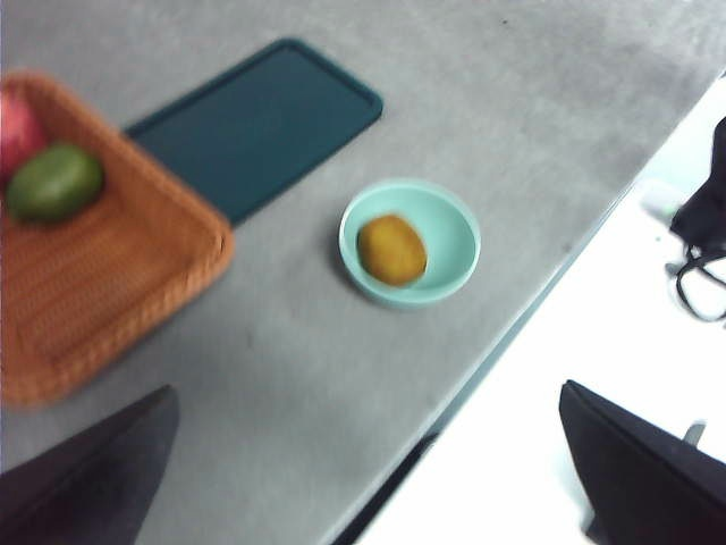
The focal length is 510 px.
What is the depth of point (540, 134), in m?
0.59
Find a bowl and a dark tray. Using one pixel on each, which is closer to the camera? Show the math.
Bowl: pixel (447, 227), depth: about 47.1 cm
Dark tray: pixel (241, 139), depth: about 53.7 cm
Depths: 47.1 < 53.7
Closer to the camera: bowl
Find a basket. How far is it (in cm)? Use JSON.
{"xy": [92, 281], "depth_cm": 43.3}
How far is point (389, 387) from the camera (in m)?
0.42
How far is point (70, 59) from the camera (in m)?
0.57
